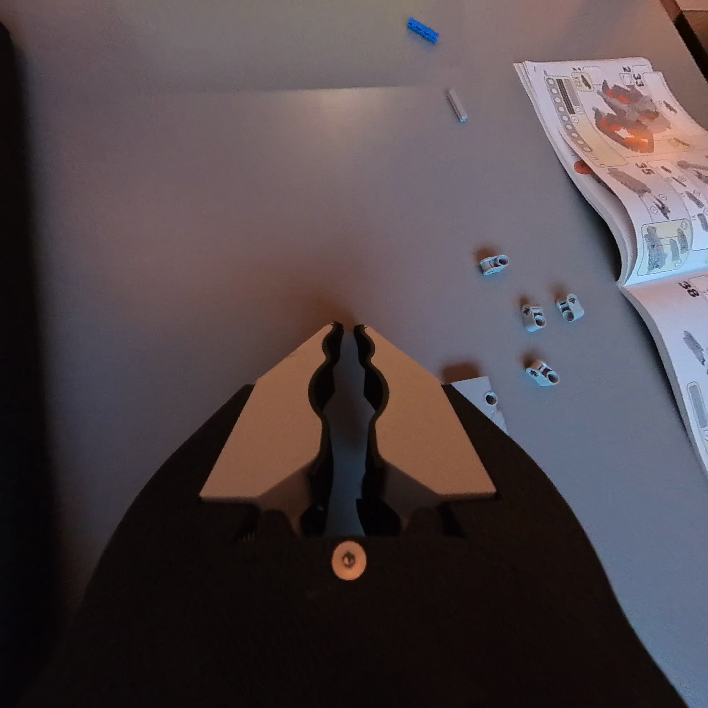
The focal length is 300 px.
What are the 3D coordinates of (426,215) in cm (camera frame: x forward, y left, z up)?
(18.0, -4.4, 8.4)

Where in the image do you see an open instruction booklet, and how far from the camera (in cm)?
[613,153], 20.4 cm

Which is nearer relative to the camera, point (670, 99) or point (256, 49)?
point (256, 49)

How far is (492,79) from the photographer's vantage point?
216 mm

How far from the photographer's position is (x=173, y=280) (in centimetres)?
14.7

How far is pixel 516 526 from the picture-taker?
0.059m

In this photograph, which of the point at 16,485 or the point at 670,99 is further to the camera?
the point at 670,99

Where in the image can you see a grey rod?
[457, 105]

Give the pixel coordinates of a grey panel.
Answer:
(481, 398)

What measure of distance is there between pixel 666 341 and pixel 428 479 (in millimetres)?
203

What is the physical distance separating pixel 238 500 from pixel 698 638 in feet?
0.789

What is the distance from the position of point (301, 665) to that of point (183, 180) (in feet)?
0.656

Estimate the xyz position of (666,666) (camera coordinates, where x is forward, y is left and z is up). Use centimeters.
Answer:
(14.2, -15.0, -15.0)

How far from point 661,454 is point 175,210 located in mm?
299

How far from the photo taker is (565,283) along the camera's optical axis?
7.28 inches

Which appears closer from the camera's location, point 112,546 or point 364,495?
point 112,546

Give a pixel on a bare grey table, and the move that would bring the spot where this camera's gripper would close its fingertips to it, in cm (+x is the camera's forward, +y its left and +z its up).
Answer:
(230, 191), offset (1.0, 6.6, 7.6)

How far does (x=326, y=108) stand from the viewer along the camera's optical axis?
186mm

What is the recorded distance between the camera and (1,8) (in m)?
0.164

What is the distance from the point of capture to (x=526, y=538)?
0.186 feet

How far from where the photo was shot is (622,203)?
190 millimetres
